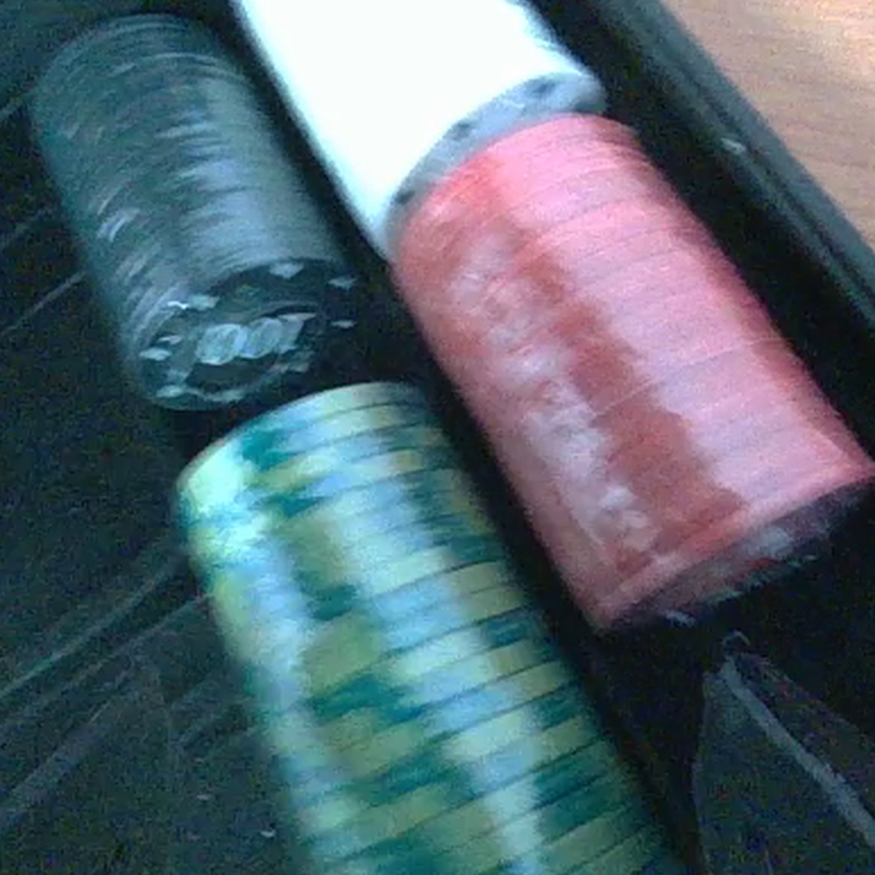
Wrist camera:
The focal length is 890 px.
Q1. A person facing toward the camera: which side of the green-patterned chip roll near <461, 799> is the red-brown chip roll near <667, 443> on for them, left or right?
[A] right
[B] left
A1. B

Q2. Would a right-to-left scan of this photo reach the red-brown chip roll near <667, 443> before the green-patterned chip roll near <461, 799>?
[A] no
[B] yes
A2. B

